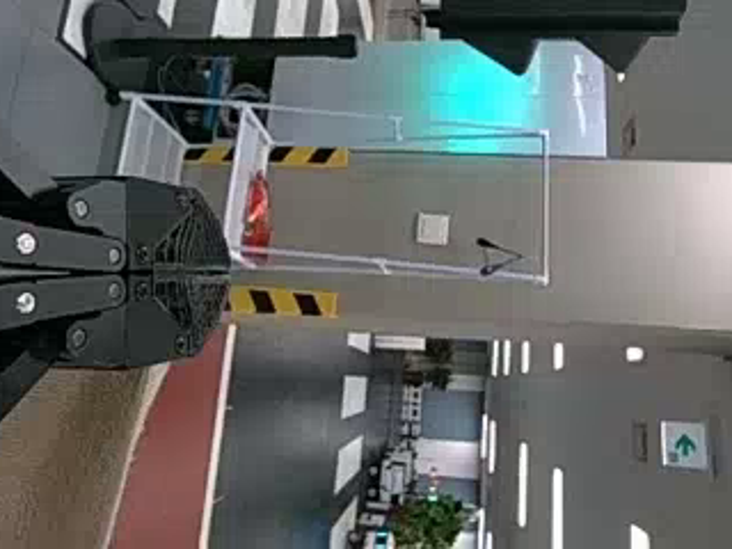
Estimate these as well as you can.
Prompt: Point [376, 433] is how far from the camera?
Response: Its depth is about 9.76 m.

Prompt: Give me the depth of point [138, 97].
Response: That's 1.83 m.

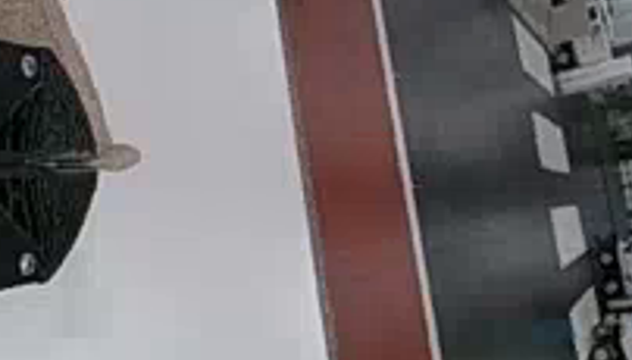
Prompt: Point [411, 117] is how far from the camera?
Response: Its depth is about 3.33 m.

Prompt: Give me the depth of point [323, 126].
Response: That's 2.44 m.

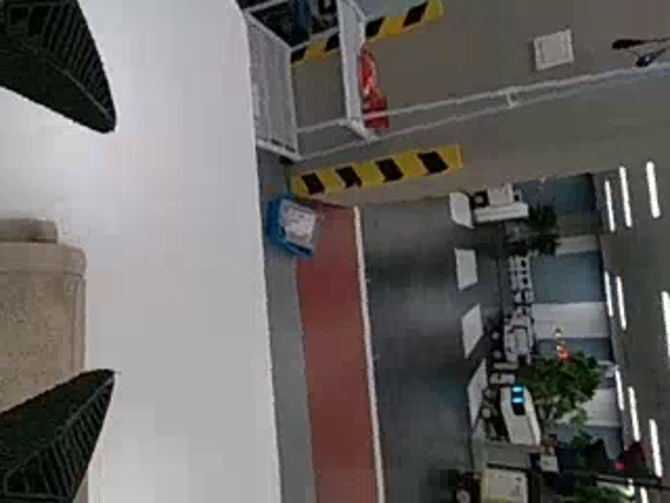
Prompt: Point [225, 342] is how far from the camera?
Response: Its depth is about 0.38 m.

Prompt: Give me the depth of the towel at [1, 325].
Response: That's 0.22 m.

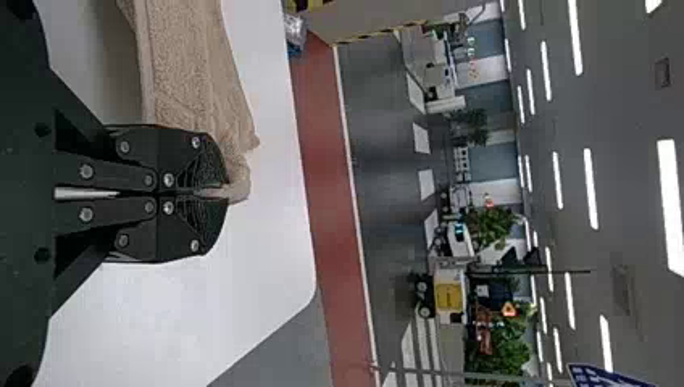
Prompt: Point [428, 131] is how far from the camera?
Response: Its depth is about 8.60 m.

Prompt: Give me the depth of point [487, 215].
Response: That's 9.02 m.

